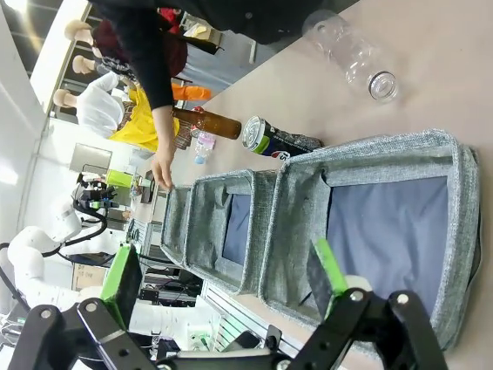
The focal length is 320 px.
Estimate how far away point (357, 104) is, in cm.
45.2
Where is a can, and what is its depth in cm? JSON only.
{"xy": [263, 139], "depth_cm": 47.0}
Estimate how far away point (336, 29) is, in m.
0.53
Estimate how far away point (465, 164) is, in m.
0.21
